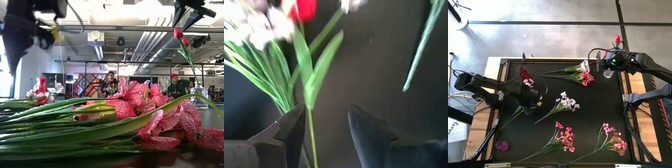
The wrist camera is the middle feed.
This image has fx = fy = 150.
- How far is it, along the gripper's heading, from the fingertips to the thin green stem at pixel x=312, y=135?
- 8.5 centimeters
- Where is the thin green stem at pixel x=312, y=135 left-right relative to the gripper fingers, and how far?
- left 1.5 centimeters
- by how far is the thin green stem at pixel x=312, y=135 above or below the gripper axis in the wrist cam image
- down 8.8 centimeters
